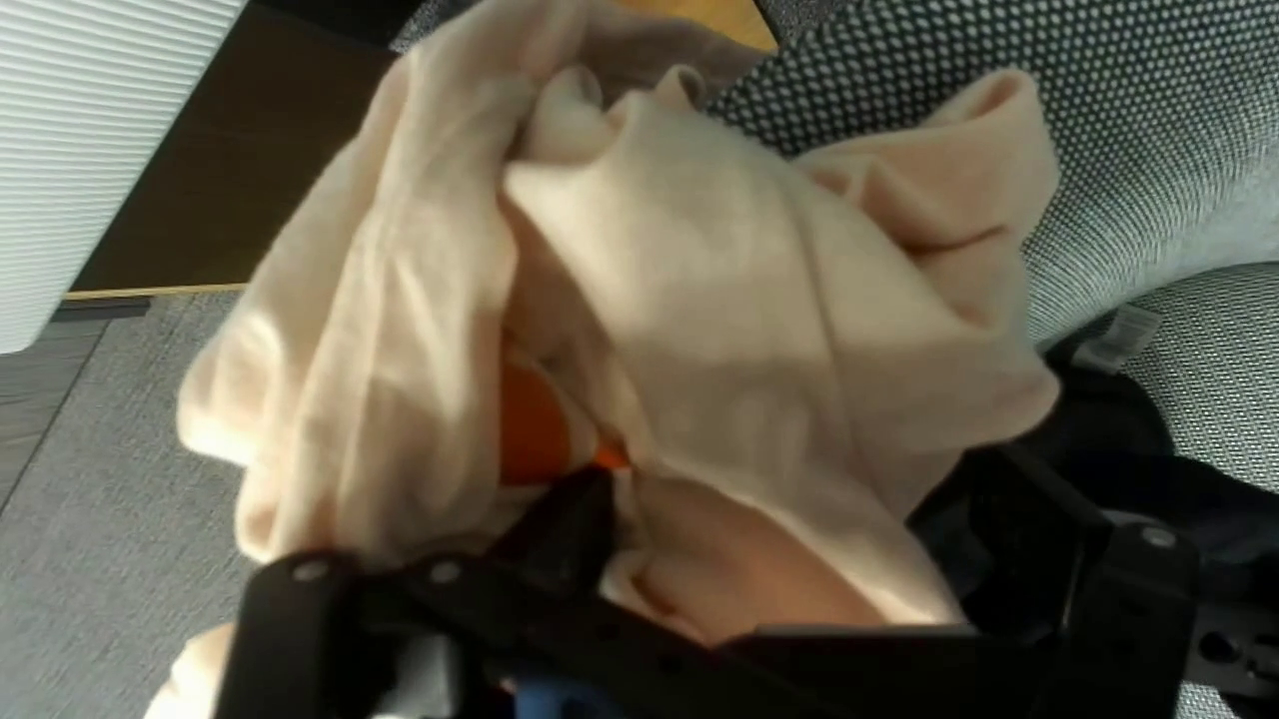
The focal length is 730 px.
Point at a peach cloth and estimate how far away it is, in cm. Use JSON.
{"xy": [566, 288], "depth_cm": 12.5}
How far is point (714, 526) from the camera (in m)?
0.125
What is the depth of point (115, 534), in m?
1.719
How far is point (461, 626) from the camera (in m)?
0.090
